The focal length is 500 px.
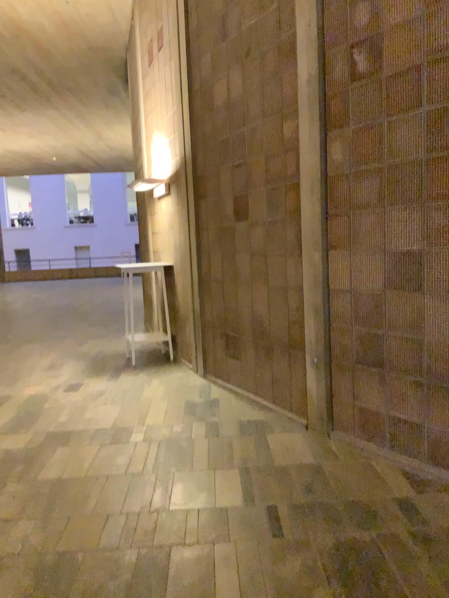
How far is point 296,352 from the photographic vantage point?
373cm

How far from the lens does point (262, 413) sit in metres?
4.17

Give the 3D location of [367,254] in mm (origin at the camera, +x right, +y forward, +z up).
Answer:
(892, 3096, 235)

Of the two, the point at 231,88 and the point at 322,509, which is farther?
the point at 231,88

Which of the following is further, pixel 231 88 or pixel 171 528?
pixel 231 88

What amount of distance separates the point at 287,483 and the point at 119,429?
60.5 inches

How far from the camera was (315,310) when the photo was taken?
347cm

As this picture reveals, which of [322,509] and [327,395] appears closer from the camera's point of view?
[322,509]

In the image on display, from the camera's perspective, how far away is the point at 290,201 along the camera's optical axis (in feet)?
11.9

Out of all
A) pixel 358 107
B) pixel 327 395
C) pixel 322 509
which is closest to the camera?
pixel 322 509

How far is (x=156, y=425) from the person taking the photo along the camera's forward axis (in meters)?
3.97

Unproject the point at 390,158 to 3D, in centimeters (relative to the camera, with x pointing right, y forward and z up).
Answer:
(97, 288, 77)

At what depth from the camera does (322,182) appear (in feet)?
11.0

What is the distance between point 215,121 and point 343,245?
6.41 ft

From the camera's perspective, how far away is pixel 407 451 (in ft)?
9.80

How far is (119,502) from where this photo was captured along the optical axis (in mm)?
2789

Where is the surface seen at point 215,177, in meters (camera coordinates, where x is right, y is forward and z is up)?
(-0.08, 4.57, 1.05)

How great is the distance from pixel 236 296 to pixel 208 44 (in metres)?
2.33

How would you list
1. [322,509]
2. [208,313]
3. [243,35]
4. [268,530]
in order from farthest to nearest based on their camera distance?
[208,313] → [243,35] → [322,509] → [268,530]

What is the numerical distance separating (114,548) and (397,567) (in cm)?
129

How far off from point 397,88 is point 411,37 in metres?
0.26

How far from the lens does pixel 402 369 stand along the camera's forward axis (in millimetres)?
2967

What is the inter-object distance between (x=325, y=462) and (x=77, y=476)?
157cm
